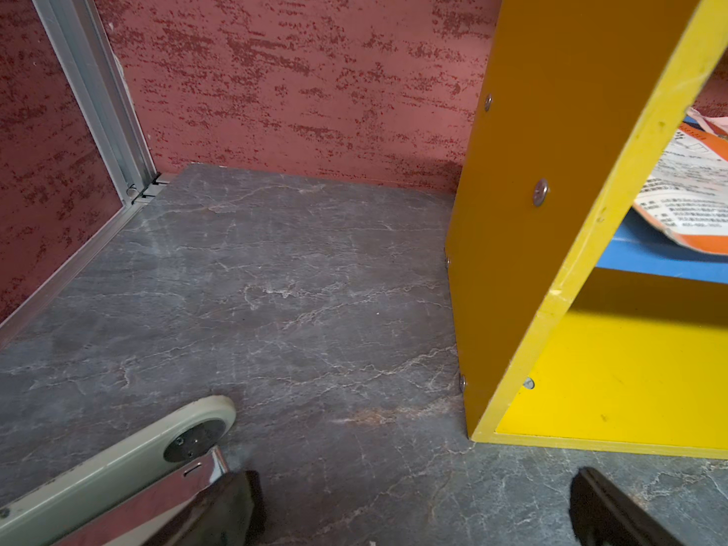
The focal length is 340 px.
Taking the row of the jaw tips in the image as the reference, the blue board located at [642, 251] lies above it.
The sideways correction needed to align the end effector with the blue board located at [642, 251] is 84 millimetres to the right.
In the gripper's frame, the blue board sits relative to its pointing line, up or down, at 47 millimetres up.
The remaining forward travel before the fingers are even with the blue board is 51 millimetres.
